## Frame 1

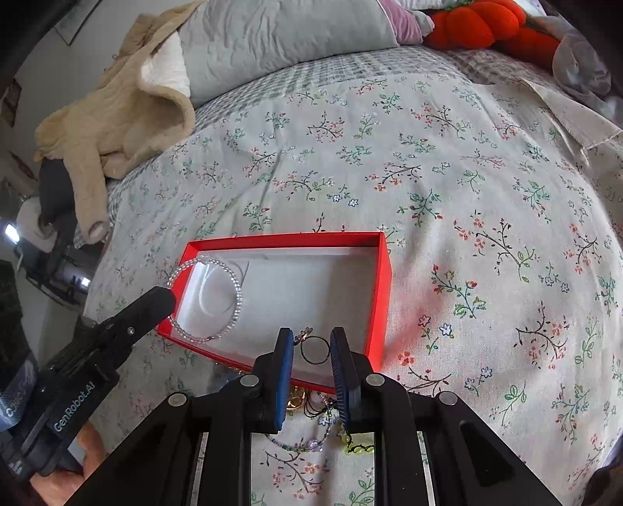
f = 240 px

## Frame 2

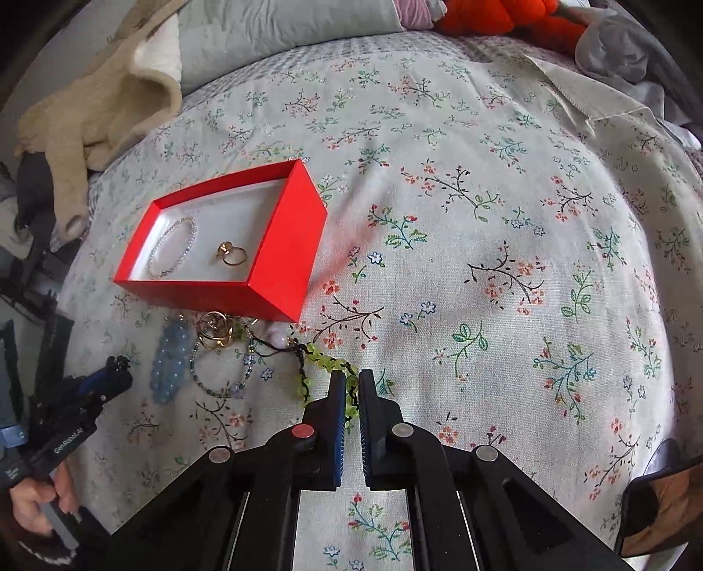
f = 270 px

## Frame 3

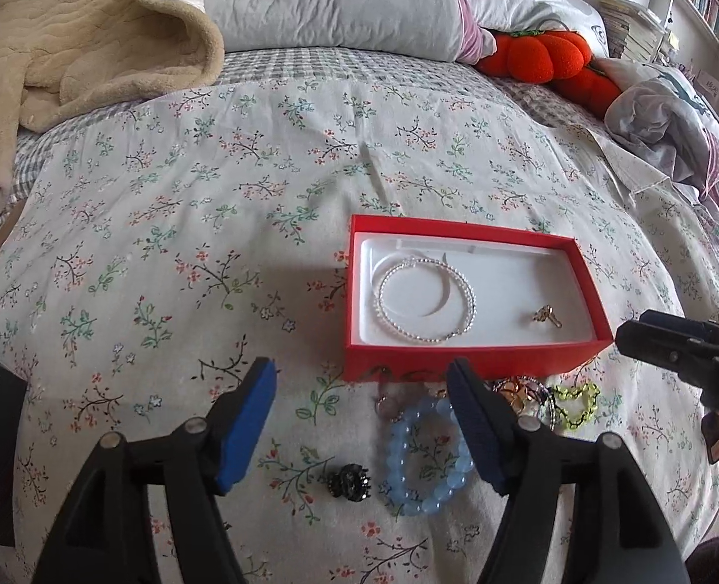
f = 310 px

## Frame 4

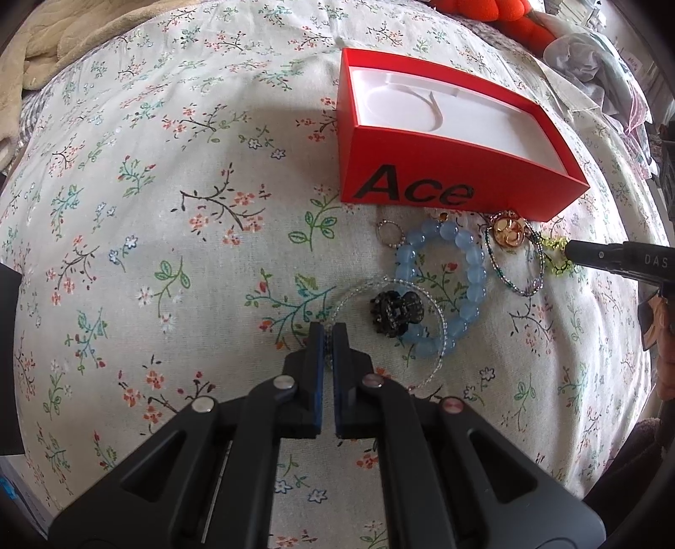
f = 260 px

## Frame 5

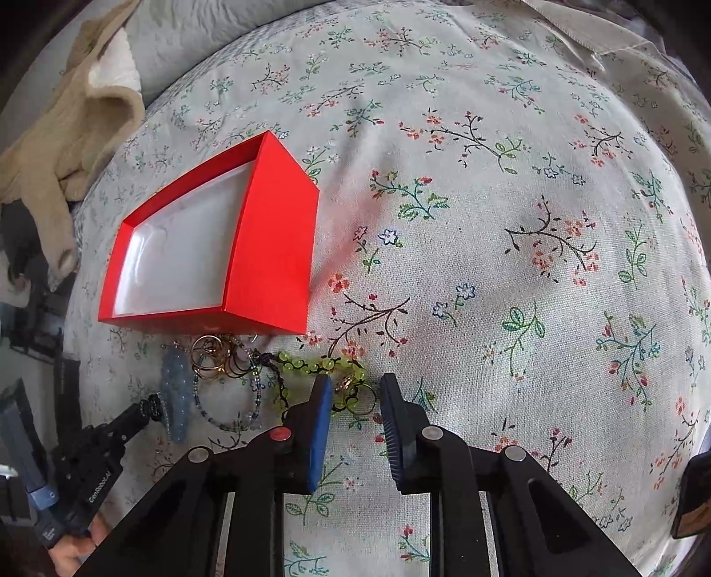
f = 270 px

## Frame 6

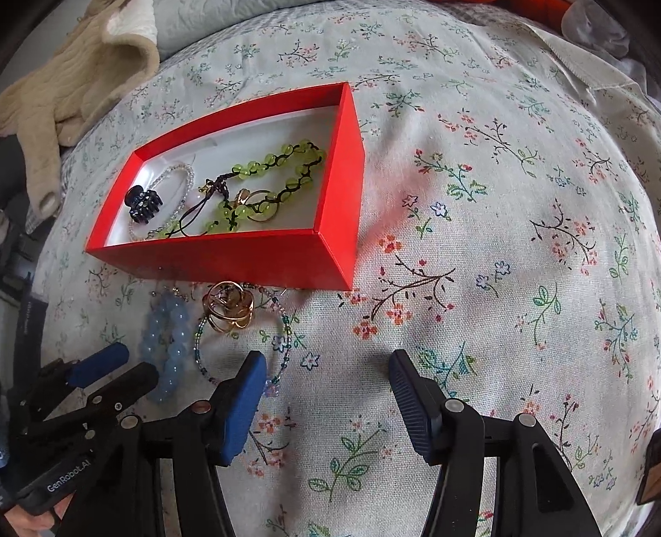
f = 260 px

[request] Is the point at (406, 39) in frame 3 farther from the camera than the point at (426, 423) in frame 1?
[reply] Yep.
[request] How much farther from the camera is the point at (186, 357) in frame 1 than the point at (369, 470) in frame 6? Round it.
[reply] 13 cm.
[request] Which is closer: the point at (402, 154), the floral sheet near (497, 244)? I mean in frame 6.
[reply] The floral sheet near (497, 244).
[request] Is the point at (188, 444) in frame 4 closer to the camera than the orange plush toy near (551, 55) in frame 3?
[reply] Yep.
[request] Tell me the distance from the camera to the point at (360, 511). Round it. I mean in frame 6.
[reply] 8 cm.
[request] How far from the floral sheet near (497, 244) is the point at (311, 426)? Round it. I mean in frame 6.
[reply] 14 cm.
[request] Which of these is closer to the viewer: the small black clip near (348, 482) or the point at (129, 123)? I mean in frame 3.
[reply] The small black clip near (348, 482).
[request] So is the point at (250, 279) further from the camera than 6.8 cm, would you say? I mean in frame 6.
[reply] Yep.
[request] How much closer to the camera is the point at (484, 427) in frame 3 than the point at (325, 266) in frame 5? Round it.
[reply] 7 cm.
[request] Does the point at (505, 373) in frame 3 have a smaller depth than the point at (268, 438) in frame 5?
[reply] Nope.
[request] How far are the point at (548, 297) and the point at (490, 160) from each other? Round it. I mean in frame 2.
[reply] 13 cm.
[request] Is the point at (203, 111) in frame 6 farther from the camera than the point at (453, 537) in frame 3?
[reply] Yep.
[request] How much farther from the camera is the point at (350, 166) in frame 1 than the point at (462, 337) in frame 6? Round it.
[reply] 15 cm.
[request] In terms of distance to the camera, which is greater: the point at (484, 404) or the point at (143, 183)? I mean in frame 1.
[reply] The point at (143, 183).
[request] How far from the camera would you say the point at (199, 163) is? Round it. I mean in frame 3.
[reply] 32 cm.
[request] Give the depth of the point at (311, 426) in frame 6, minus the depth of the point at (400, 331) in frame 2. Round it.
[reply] -5 cm.
